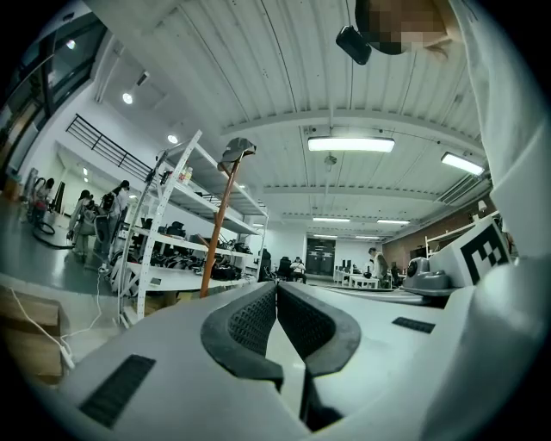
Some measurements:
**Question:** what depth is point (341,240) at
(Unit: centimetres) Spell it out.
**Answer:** Five hundred sixty-nine centimetres.

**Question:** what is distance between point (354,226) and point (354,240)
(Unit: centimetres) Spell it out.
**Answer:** Seventy-three centimetres.

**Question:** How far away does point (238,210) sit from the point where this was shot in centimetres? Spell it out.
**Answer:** Two hundred fifty-eight centimetres.

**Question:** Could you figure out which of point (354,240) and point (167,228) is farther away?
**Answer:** Point (354,240).

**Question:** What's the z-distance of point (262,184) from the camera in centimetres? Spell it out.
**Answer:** Three hundred forty-two centimetres.

